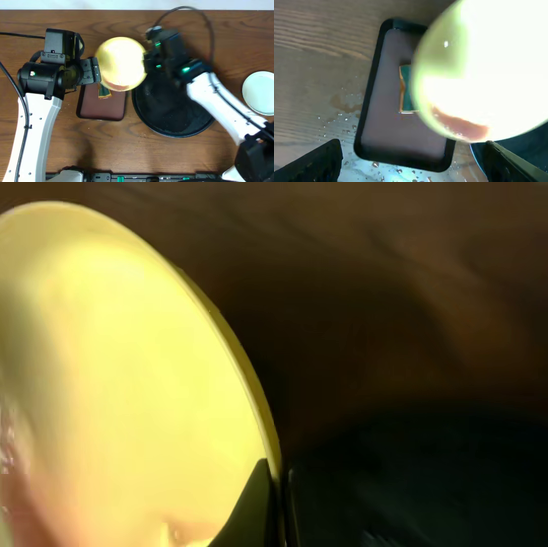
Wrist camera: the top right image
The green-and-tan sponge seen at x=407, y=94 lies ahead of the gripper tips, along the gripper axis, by 21.7 cm.
